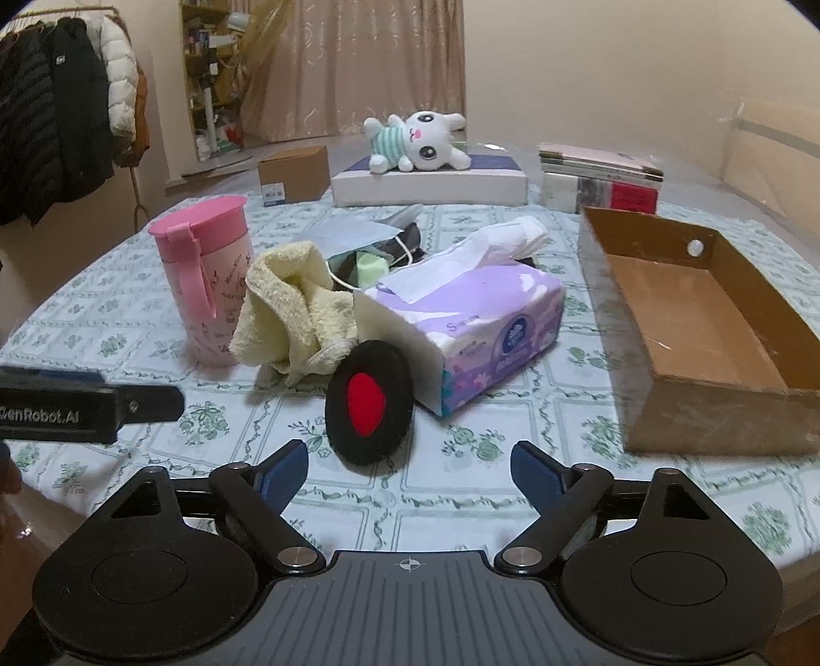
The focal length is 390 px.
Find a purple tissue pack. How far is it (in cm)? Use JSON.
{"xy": [472, 323], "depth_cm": 22.9}
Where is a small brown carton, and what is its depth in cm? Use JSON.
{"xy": [293, 173], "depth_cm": 68.8}
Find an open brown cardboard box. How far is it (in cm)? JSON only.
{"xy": [701, 327], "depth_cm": 31.3}
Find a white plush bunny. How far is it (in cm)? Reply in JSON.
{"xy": [417, 141], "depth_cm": 59.7}
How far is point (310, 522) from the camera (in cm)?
19.8
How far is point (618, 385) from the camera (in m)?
0.24
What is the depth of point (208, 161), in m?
1.62
